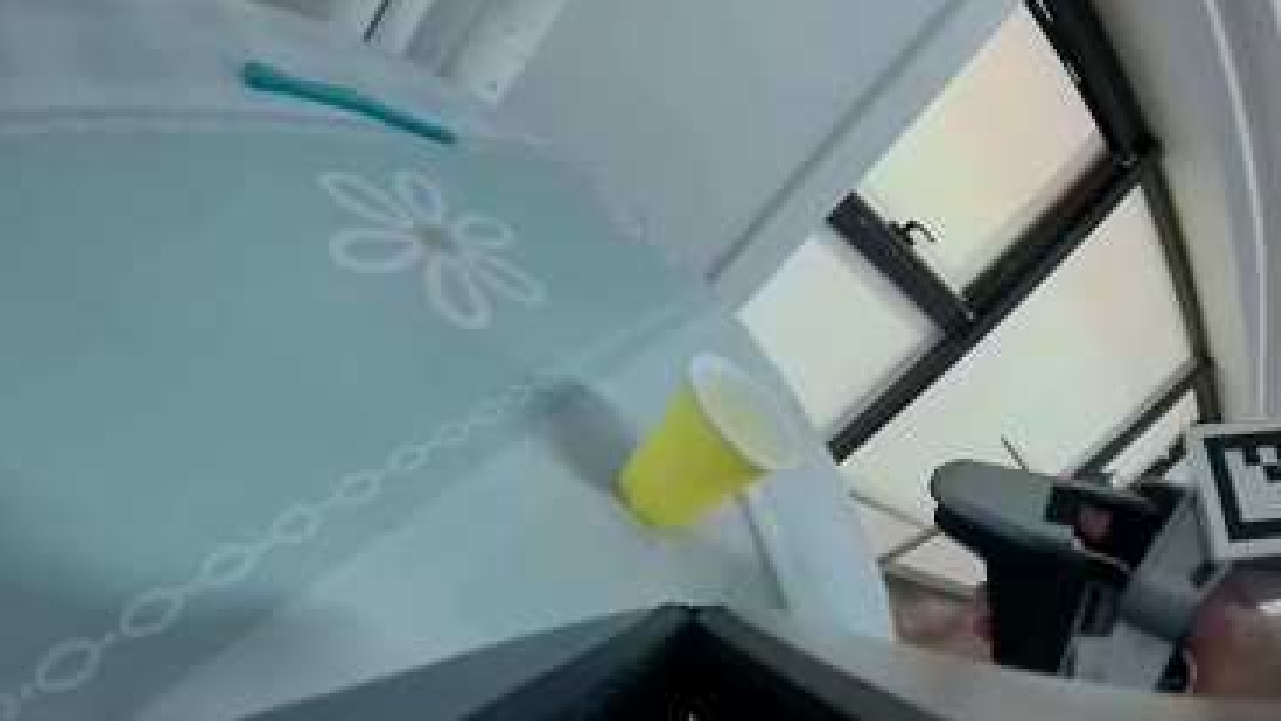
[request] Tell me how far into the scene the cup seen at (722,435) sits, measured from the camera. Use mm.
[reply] Roughly 238 mm from the viewpoint.
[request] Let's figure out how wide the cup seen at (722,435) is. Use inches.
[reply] roughly 2.1 in
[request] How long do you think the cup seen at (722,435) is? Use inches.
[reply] Roughly 3.6 in.
